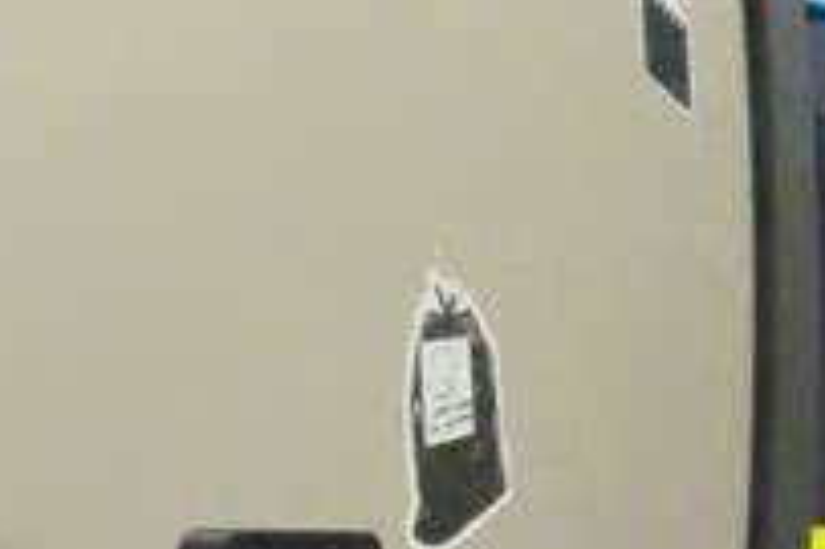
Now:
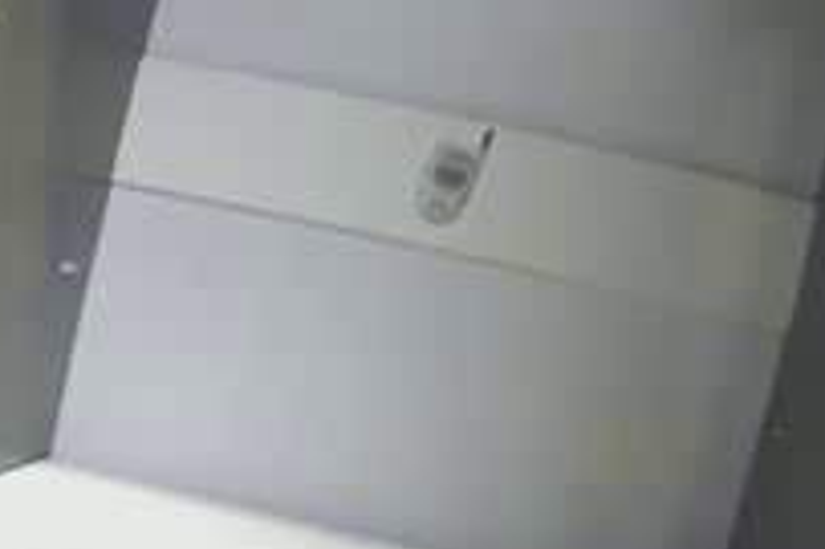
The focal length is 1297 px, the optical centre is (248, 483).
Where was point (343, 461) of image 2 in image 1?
out of view
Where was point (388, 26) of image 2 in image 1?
hidden
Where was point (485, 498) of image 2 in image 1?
out of view
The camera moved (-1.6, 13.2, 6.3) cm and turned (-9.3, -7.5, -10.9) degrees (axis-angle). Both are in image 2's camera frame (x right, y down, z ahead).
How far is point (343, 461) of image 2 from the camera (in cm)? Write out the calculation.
Same point in image 1: out of view, so can't triangulate
Estimated depth ≈ 64.3 cm
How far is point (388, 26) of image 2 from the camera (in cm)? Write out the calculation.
Same point in image 1: hidden, so can't triangulate
Estimated depth ≈ 62.4 cm
